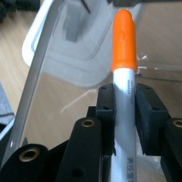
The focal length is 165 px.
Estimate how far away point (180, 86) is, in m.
0.201
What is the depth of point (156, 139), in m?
0.075
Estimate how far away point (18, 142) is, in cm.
8.3
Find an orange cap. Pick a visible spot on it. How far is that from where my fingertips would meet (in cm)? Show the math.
Where the fingertips would meet: at (121, 100), depth ≈ 11.2 cm
Orange cap: at (123, 42), depth ≈ 9.9 cm
Forward = object depth − fingertip depth = 9.9 − 11.2 = -1.3 cm
Right of the fingertips ≈ 0.1 cm
Down from the fingertips ≈ -3.6 cm
Total distance = √(forward² + right² + down²) = √((-1.3)² + 0.1² + (-3.6)²) = 3.8 cm
